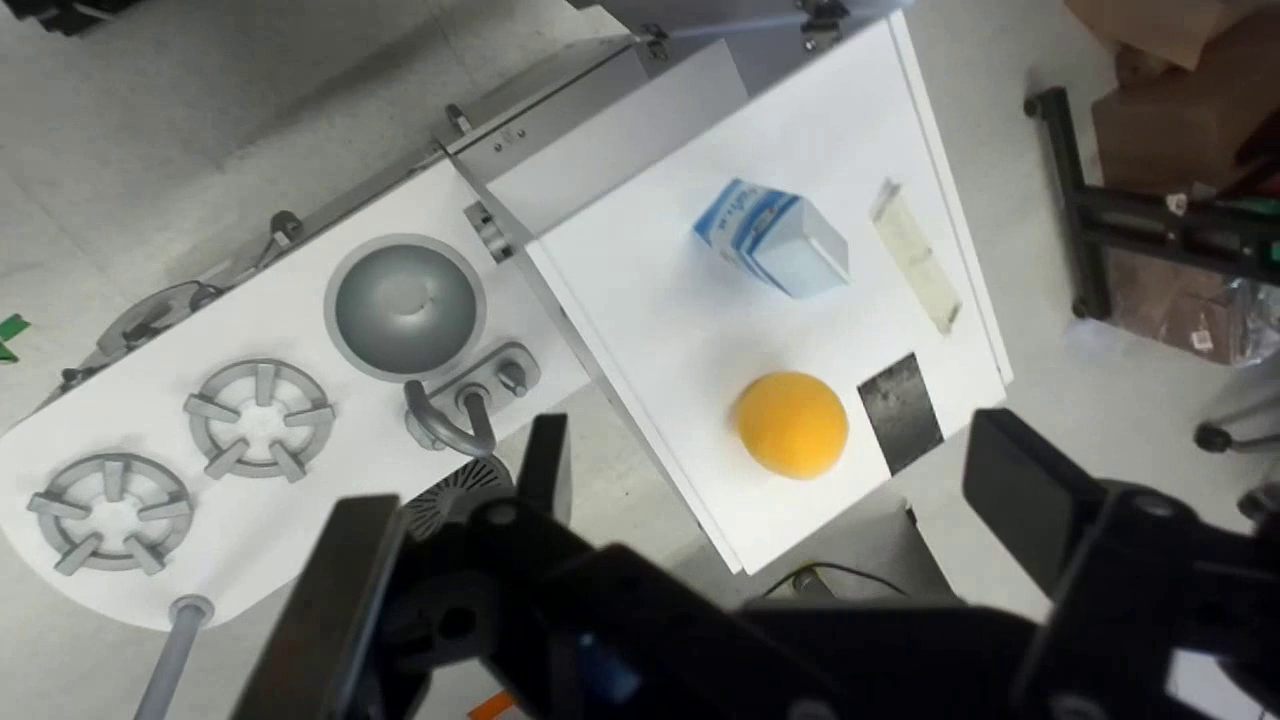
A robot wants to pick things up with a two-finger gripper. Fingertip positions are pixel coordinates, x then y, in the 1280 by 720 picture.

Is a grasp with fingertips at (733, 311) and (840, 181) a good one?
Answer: Yes

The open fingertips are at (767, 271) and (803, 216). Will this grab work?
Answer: No

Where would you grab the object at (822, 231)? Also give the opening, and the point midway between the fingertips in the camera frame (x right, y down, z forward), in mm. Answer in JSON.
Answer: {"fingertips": [[768, 311], [809, 177]], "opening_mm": 70, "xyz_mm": [76, -59, 376]}

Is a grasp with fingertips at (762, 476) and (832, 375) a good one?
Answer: Yes

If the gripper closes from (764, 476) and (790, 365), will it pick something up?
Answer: Yes

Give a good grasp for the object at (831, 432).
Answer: [[750, 476], [828, 365]]

